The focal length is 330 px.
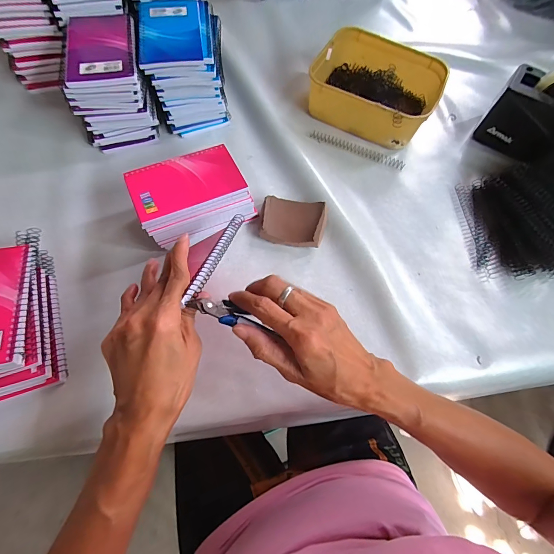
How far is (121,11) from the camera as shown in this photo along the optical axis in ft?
1.522

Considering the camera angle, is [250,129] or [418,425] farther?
[250,129]

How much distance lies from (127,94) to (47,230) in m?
0.209

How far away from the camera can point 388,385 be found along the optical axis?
268 millimetres

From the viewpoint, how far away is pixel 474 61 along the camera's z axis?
2.278 feet

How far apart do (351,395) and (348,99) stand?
0.433 meters

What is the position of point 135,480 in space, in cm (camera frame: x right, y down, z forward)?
(-10.1, 14.7, 23.4)

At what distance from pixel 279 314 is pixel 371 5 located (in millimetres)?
818

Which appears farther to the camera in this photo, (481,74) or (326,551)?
(481,74)

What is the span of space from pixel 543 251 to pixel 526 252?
0.68 inches

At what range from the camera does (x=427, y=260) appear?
0.446 m

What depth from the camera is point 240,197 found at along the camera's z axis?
0.403m

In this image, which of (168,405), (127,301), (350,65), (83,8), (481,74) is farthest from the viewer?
(481,74)

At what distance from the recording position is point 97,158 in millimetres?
489

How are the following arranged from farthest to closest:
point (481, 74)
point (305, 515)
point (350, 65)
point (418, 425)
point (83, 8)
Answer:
point (481, 74)
point (350, 65)
point (83, 8)
point (305, 515)
point (418, 425)

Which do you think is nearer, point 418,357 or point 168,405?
point 168,405

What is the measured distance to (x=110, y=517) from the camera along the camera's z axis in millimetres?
226

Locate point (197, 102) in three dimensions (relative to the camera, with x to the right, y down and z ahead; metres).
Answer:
(-0.119, -0.262, 0.489)

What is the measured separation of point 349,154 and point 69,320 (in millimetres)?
460

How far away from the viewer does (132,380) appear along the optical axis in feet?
0.802

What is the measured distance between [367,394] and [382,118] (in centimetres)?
41.3

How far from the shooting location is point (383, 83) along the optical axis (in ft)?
1.822

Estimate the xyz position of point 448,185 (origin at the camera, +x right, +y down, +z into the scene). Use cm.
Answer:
(27.0, -14.4, 51.1)
